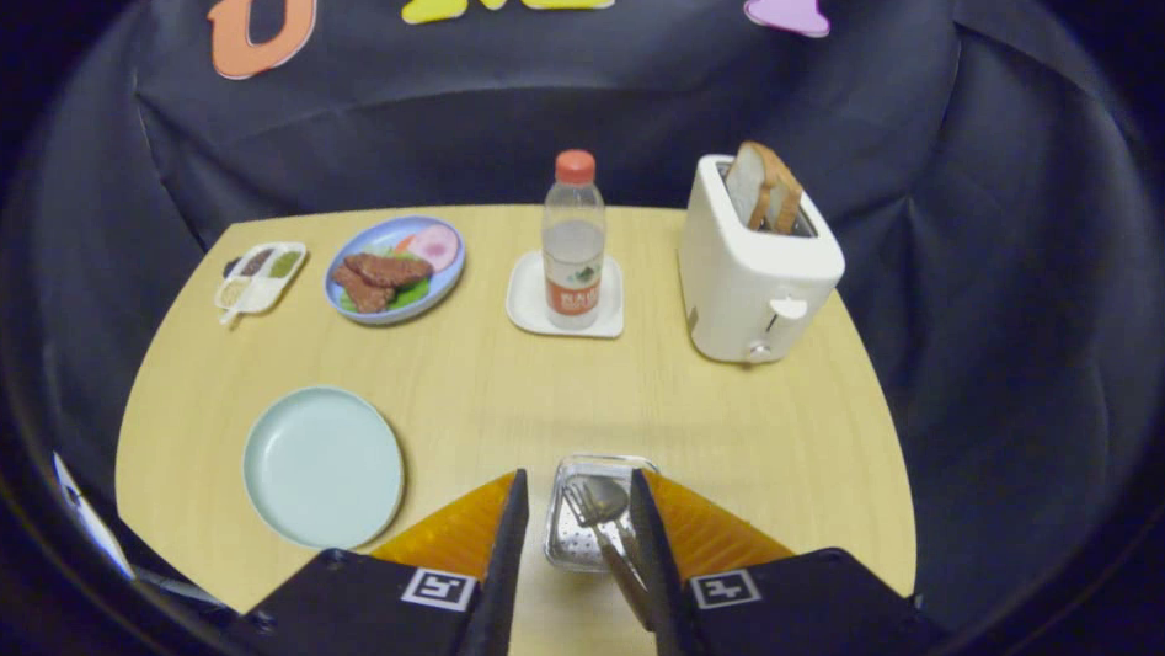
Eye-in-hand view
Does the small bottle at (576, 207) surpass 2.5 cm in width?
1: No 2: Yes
2
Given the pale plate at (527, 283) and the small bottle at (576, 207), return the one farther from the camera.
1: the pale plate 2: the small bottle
1
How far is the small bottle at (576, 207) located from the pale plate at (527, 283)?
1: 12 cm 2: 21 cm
2
